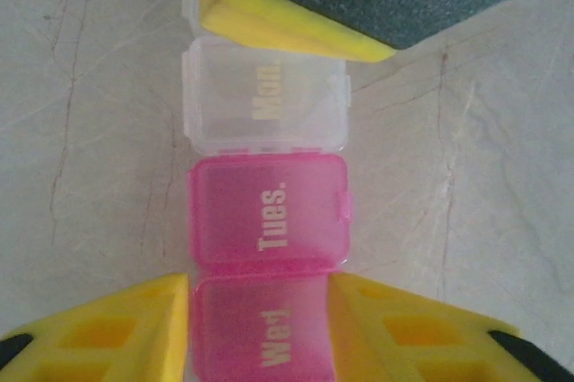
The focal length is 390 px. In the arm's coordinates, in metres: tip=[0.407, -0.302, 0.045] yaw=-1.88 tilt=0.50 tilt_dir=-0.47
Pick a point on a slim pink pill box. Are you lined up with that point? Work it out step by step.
Slim pink pill box: pixel (271, 213)
Where the gripper would land: (258, 293)
Error right in the picture: about 0.003 m
Error up in the picture: about 0.020 m
Picture right, in the arm's axes = (cos(yaw), sin(yaw)) = (cos(-1.88), sin(-1.88)) = (-0.304, -0.953)
Picture up, in the arm's axes = (-sin(yaw), cos(yaw)) = (0.953, -0.304)
Move = error right * picture right + error up * picture up = 0.003 * (-0.304, -0.953) + 0.020 * (0.953, -0.304) = (0.018, -0.009) m
Goal = tip + move = (0.407, -0.302) + (0.018, -0.009) = (0.425, -0.311) m
Distance to move = sqrt(0.018^2 + (-0.009)^2) = 0.02012 m
Lined up (within 0.02 m)? 0.02012 >= 0.02, so no
